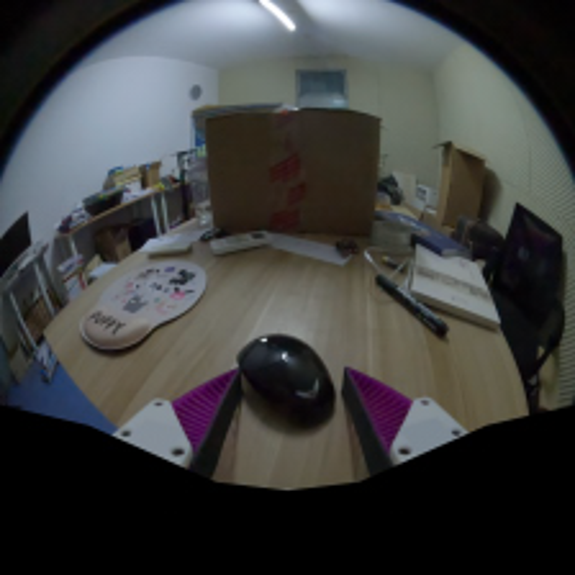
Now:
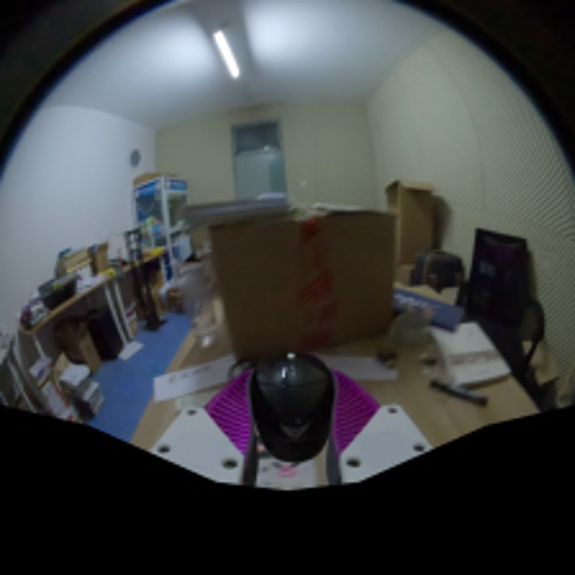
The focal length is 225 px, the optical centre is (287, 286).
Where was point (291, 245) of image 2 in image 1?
[265, 130]
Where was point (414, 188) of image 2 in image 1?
[465, 152]
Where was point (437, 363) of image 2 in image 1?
[400, 269]
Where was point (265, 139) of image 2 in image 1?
[331, 86]
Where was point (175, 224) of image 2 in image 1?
hidden
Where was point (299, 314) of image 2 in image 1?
[268, 190]
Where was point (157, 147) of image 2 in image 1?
[221, 84]
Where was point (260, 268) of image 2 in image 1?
[239, 147]
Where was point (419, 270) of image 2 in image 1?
[459, 233]
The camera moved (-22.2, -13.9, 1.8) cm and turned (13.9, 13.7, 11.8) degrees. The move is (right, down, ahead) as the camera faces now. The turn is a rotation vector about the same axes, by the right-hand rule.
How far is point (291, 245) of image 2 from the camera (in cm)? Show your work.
In image 1: (265, 130)
Lens distortion: too large to triangulate
Depth by eye ≈ 43.7 cm
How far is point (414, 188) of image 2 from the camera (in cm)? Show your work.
In image 1: (465, 152)
Lens distortion: too large to triangulate
Depth by eye ≈ 168.2 cm
